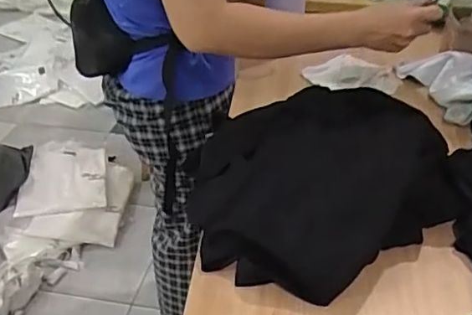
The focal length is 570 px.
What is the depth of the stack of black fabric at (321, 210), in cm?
76.1
